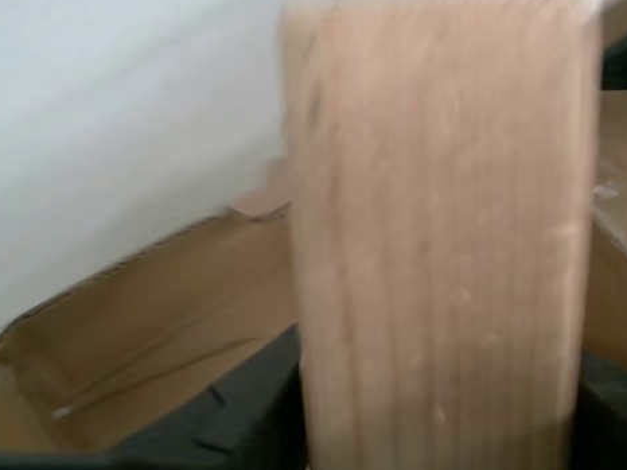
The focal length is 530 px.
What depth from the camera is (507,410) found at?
2.78 inches

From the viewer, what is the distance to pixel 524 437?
0.233ft

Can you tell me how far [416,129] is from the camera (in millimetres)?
65

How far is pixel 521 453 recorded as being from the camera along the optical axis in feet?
0.235

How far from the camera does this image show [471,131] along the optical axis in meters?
0.065

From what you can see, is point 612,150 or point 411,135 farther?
point 612,150

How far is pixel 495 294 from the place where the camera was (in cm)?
6.8

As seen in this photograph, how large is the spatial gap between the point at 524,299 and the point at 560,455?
0.025m

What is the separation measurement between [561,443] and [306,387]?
0.123 feet

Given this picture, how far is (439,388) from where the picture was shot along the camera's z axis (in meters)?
0.071

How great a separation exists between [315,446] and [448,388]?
2.1cm

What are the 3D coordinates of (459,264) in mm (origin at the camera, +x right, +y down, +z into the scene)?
(19, 4, 68)

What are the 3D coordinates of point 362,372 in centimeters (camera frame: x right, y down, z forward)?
(0.7, 1.9, 7.2)

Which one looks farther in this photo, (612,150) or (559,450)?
(612,150)

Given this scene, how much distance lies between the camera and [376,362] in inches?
2.80

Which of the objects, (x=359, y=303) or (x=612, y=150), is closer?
(x=359, y=303)

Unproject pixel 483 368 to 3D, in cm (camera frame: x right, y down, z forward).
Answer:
(2.3, 1.8, 7.0)

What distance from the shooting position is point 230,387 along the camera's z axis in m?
0.075
